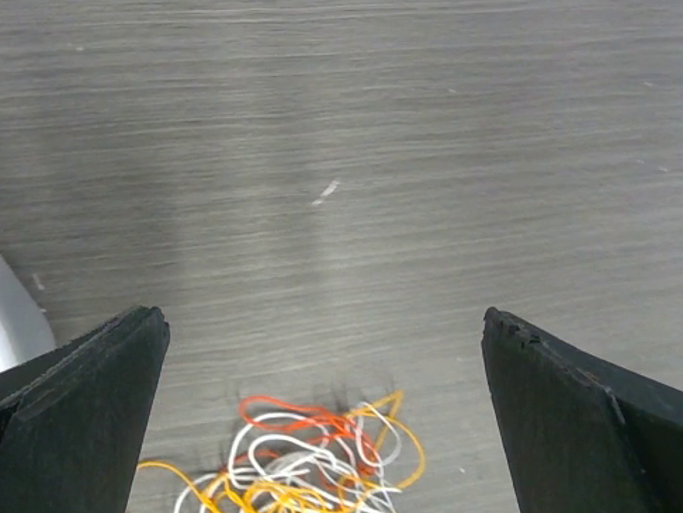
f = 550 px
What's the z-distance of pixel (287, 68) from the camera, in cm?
35.6

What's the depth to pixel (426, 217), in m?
0.376

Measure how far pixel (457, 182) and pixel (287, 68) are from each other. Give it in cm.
13.7

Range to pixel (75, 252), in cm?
33.5

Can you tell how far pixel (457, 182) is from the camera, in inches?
14.9

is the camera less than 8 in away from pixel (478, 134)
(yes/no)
No

